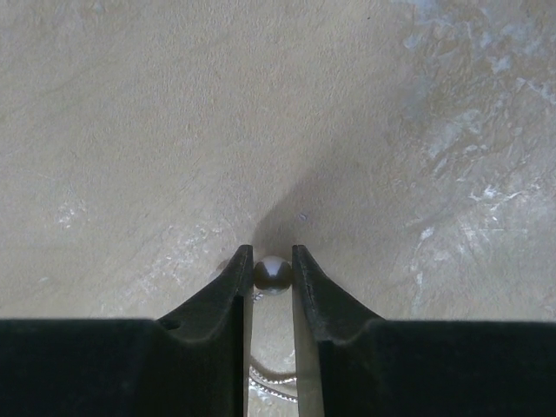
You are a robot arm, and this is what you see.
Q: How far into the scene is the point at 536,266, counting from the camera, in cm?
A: 14.6 cm
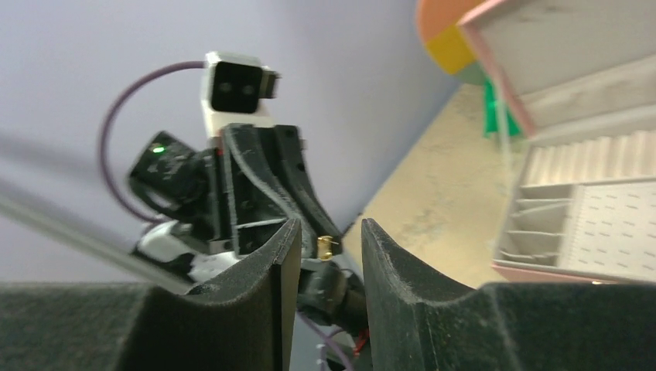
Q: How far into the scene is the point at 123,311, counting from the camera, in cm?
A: 3.2 cm
